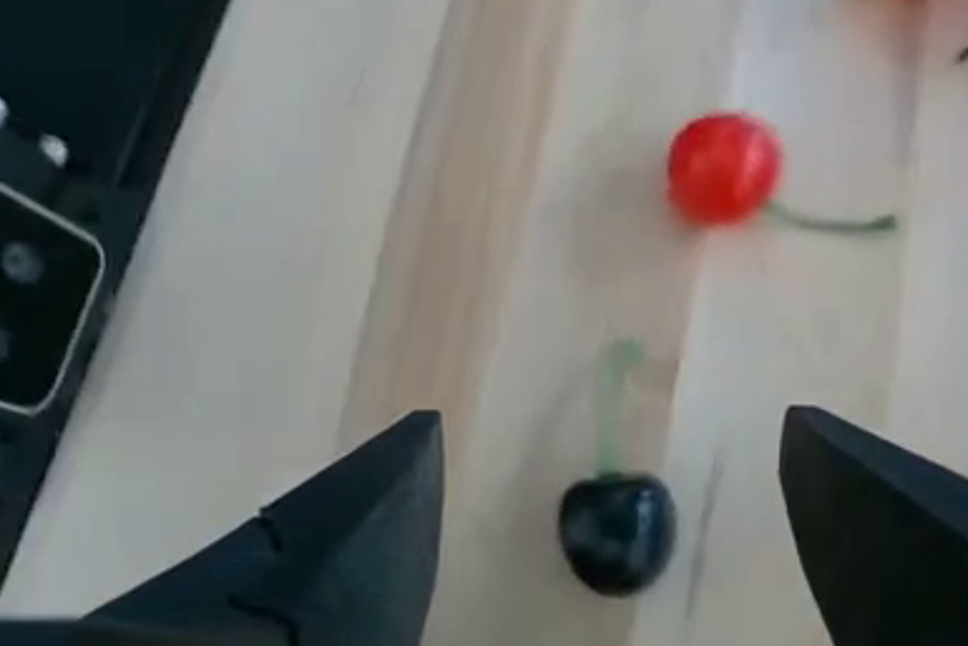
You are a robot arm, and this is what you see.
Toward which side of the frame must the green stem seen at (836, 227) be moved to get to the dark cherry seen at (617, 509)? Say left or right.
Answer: Left.
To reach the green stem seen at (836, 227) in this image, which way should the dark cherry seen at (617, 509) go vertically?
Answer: Up.
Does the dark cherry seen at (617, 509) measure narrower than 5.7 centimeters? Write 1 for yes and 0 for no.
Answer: 1
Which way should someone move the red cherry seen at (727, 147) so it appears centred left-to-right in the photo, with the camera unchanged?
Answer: Left.
